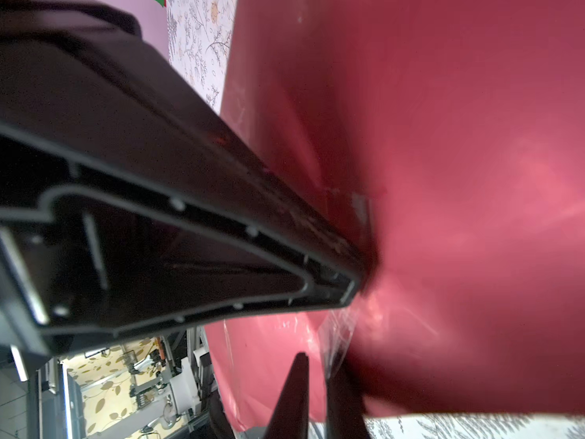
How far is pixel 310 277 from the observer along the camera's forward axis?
2.58 inches

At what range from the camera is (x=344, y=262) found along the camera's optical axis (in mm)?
63

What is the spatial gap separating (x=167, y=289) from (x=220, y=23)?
1.000 feet

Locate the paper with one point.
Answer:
(516, 192)

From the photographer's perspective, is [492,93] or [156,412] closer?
[492,93]

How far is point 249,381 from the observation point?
0.144 m

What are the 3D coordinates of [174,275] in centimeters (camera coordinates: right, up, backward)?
(-3.3, -1.5, -7.9)

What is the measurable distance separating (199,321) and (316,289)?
1.27 inches

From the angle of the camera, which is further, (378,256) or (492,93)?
(378,256)

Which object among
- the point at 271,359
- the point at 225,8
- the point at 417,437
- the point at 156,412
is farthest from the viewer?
the point at 156,412

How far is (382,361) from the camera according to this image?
7.2cm

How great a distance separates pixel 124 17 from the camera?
8.9 centimetres

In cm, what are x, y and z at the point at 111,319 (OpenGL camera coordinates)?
(-4.3, -2.3, -6.9)

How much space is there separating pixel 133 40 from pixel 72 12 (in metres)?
0.026

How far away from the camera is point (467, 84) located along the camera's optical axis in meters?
0.043

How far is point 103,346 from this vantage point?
68mm

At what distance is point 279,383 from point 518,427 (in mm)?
111

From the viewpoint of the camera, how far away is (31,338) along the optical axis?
6.3 cm
